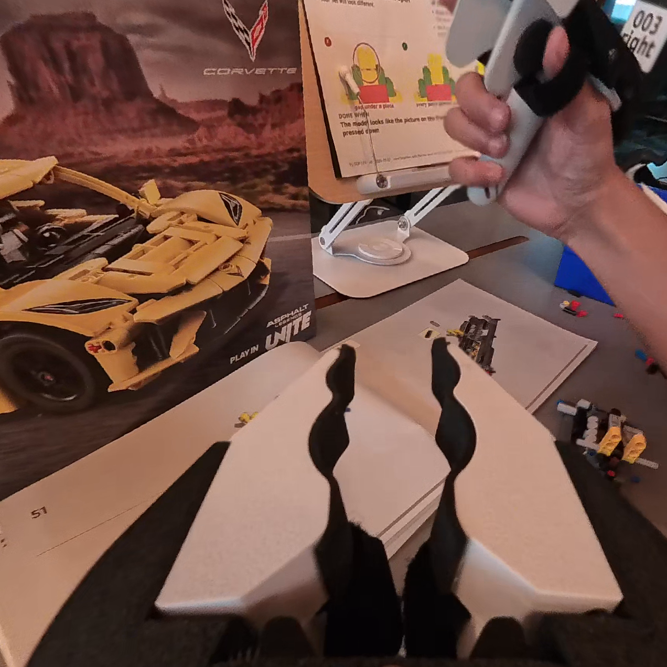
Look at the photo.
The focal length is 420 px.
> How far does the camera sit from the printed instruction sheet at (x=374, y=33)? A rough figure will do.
0.43 metres
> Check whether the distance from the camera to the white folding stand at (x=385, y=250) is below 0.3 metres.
no
